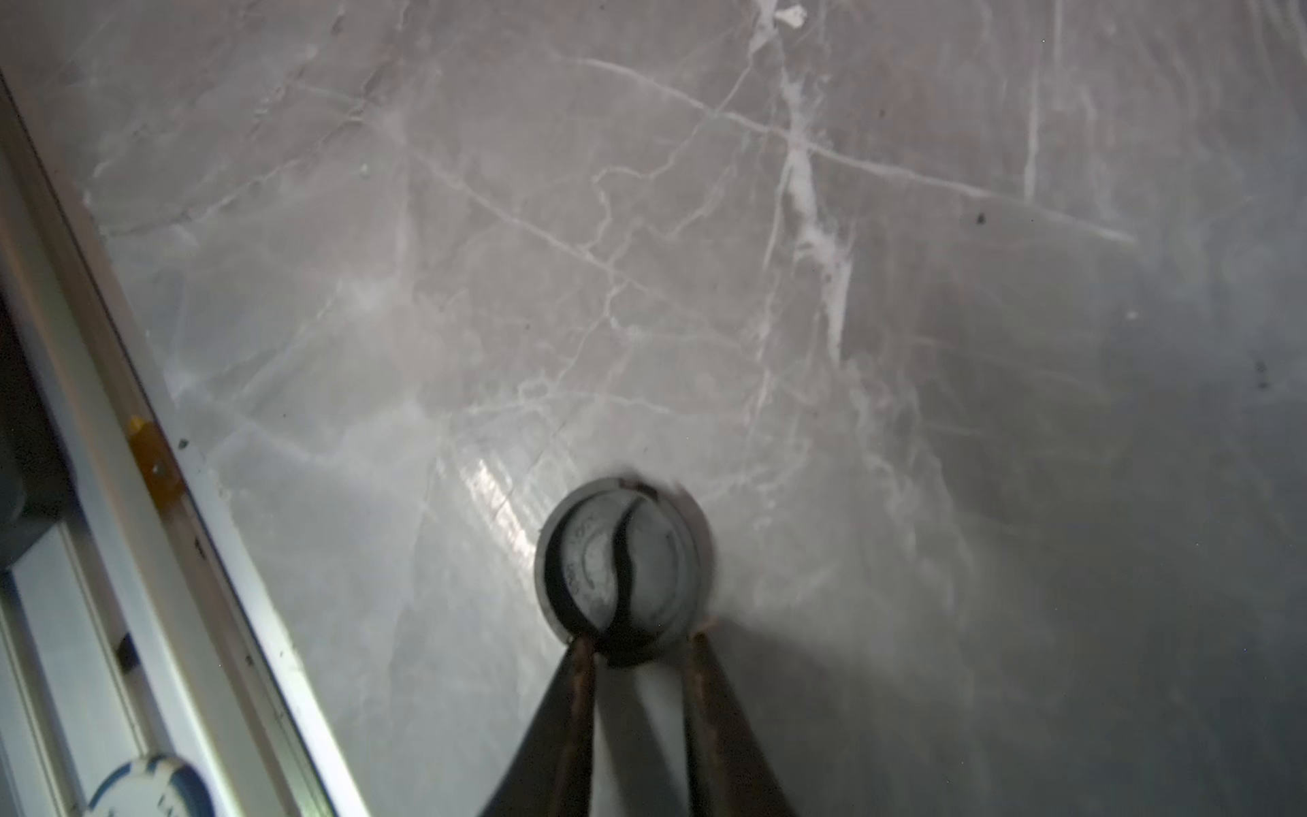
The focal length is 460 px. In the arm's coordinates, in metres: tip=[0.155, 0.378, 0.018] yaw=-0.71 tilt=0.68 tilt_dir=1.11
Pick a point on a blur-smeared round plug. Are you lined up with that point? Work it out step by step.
Blur-smeared round plug: at (657, 559)
Where the gripper would land if lowered vertically: (644, 656)
Gap right in the picture ≈ 0.003 m
Gap up in the picture ≈ 0.018 m
Picture right, in the arm's axes = (cos(yaw), sin(yaw)) = (cos(-0.71), sin(-0.71)) = (0.758, -0.652)
Picture up, in the arm's axes = (-sin(yaw), cos(yaw)) = (0.652, 0.758)
Move = gap right · picture right + gap up · picture up = 0.003 · (0.758, -0.652) + 0.018 · (0.652, 0.758) = (0.014, 0.012) m
Target = tip + move = (0.155, 0.378) + (0.014, 0.012) = (0.169, 0.390) m
Length of the move = √(0.014² + 0.012²) = 0.018 m
Lined up (within 0.02 m)? 0.018 < 0.02, so yes
